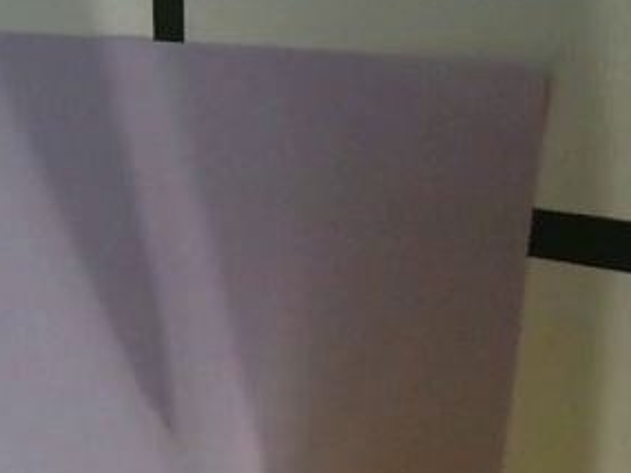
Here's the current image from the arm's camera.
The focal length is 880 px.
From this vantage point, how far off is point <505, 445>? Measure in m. 0.077
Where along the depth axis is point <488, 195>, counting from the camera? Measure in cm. 7.3
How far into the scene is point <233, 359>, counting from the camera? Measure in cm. 9.0
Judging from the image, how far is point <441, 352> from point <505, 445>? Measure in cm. 1.0
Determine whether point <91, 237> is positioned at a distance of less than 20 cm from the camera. Yep.
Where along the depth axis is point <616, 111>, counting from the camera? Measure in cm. 6.7
